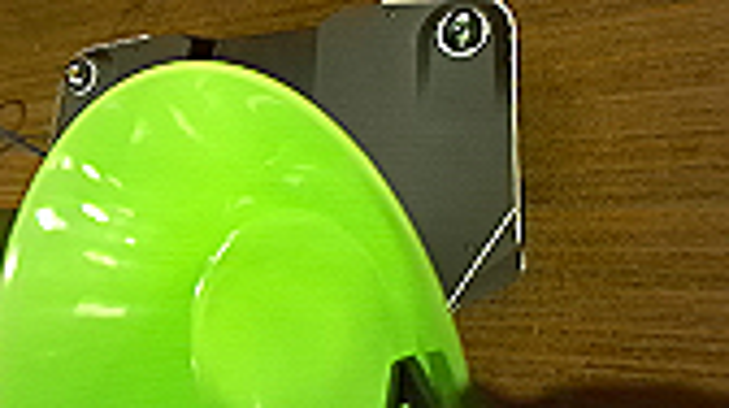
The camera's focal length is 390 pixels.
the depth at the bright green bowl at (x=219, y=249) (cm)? Approximately 18.3 cm.
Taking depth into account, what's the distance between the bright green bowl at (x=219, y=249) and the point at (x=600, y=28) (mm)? ~678 mm
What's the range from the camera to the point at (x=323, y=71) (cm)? That's 48.2 cm.
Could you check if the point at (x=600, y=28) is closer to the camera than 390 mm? no
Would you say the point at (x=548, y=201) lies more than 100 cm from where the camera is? no
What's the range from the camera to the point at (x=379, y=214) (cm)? 13.0 cm.
